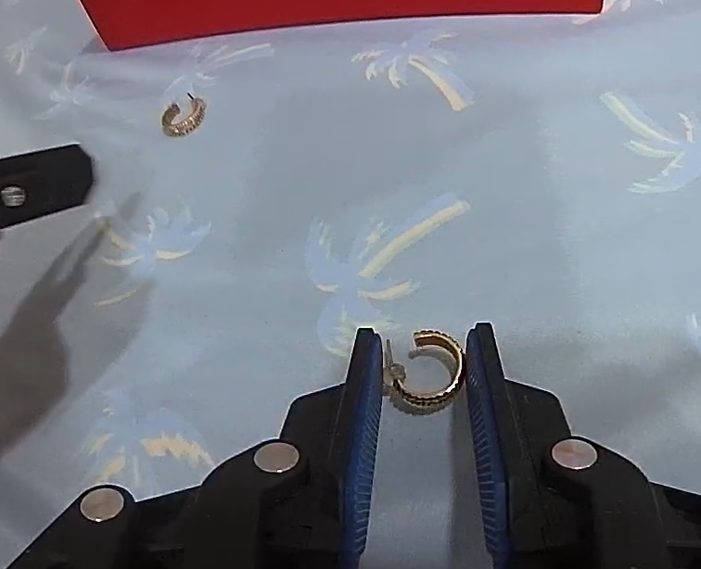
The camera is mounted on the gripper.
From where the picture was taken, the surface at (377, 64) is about 20 centimetres away.
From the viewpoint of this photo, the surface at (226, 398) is 14 centimetres away.
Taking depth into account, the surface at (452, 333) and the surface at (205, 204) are 9 centimetres apart.
